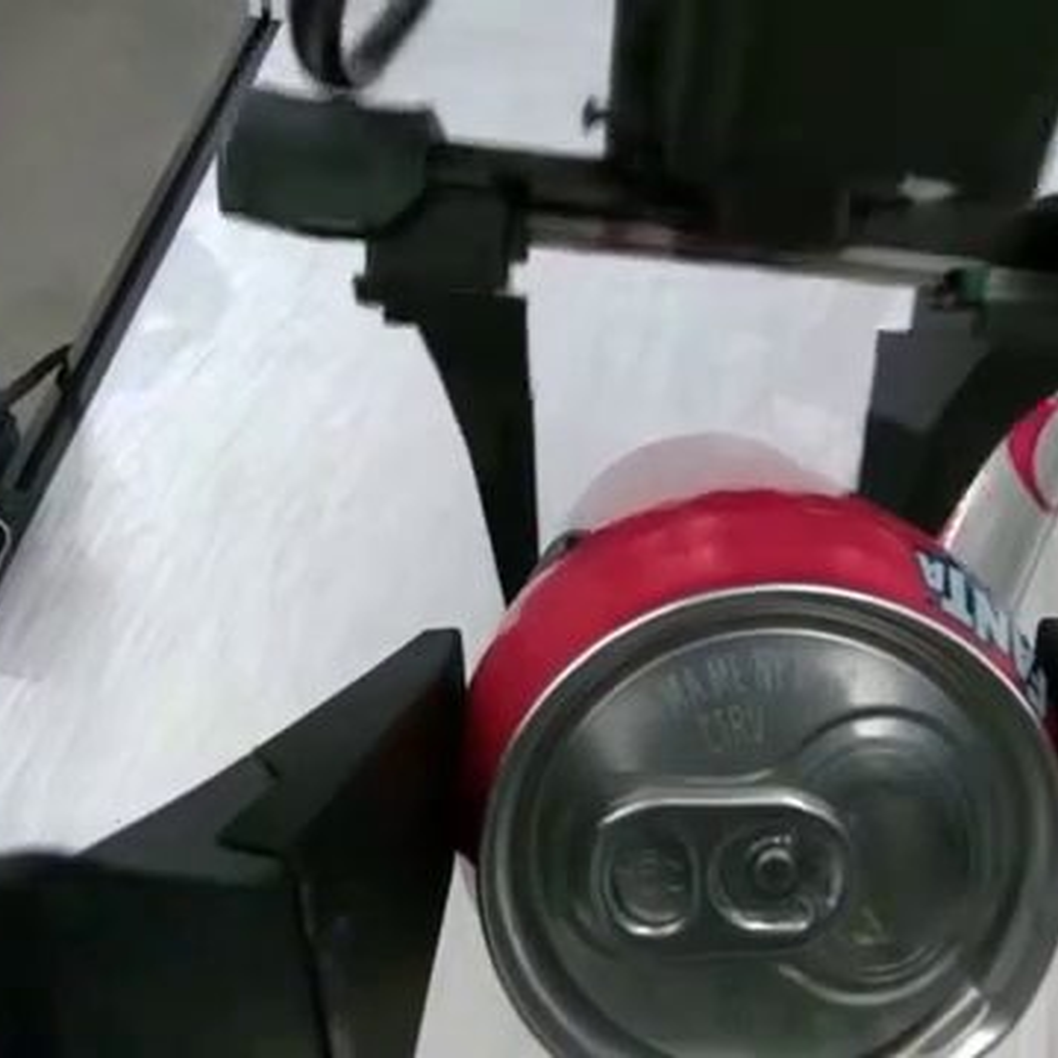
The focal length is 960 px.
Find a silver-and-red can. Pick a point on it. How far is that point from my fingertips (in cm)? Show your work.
Where the fingertips would meet: at (752, 691), depth: about 10.9 cm
Silver-and-red can: at (768, 850), depth: about 8.5 cm
Ahead = object depth - fingertip depth = 8.5 - 10.9 = -2.4 cm
Right of the fingertips: about -0.1 cm
Down from the fingertips: about 1.0 cm
Distance = sqrt(ahead^2 + right^2 + down^2) = sqrt((-2.4)^2 + (-0.1)^2 + 1.0^2) = 2.6 cm
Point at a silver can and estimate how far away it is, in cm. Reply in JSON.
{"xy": [1009, 509], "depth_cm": 30.6}
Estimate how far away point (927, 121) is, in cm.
11.3
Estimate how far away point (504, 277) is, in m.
0.160
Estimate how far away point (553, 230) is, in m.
0.172
